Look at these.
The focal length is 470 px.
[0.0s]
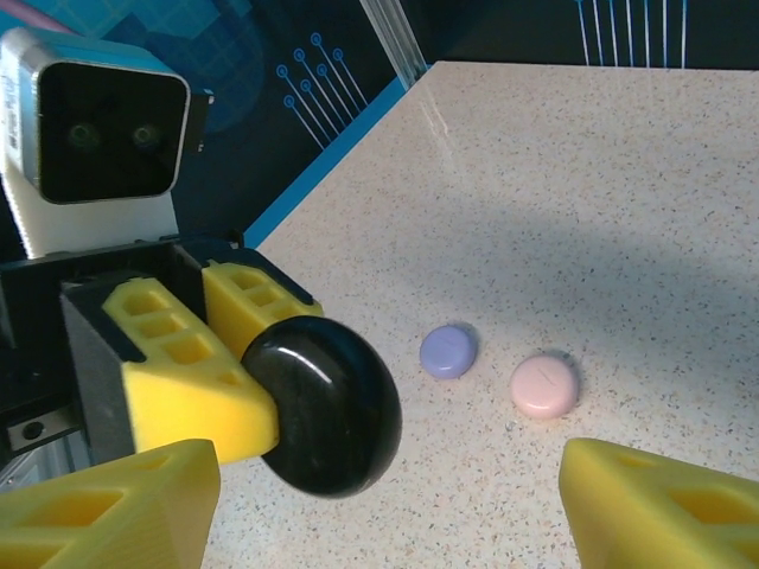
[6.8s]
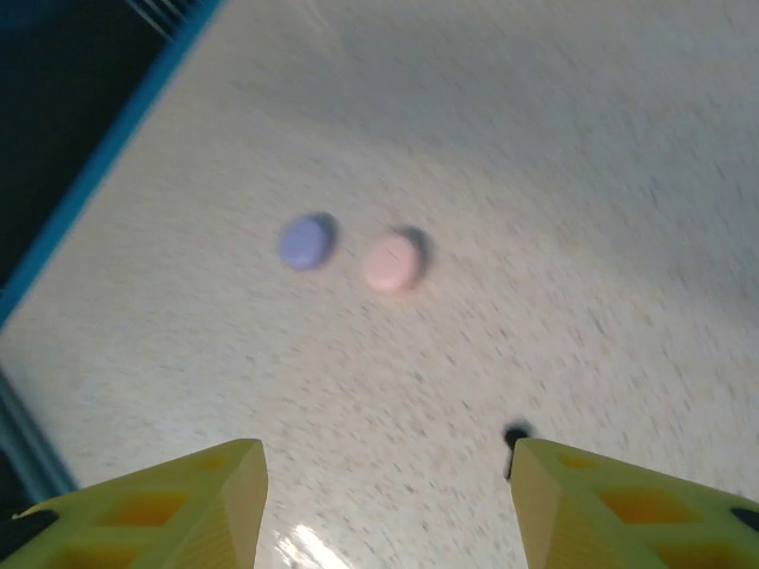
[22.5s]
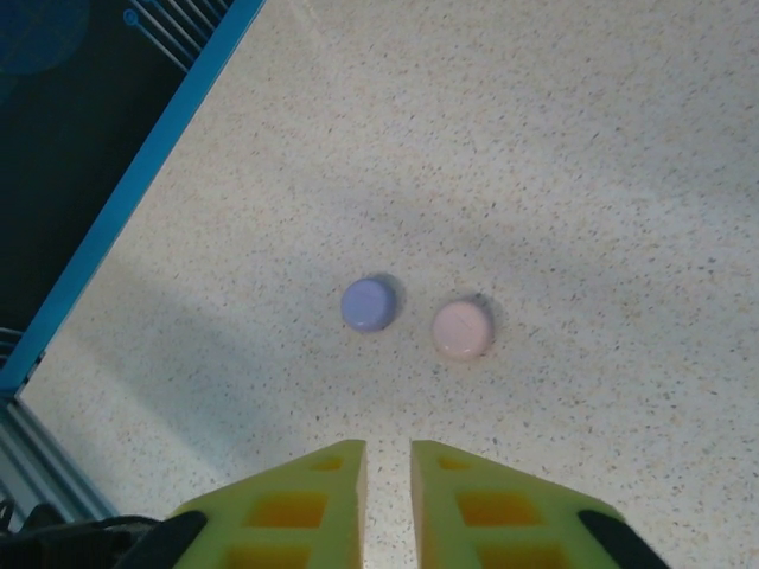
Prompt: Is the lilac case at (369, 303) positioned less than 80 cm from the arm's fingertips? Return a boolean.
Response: true

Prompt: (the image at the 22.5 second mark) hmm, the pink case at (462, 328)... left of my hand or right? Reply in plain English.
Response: Relative to my fingers, the pink case at (462, 328) is on my right.

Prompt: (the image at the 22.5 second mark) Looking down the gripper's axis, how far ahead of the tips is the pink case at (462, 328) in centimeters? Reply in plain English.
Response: Looking down the gripper's axis, the fingertips are behind the pink case at (462, 328) by 25.0 cm.

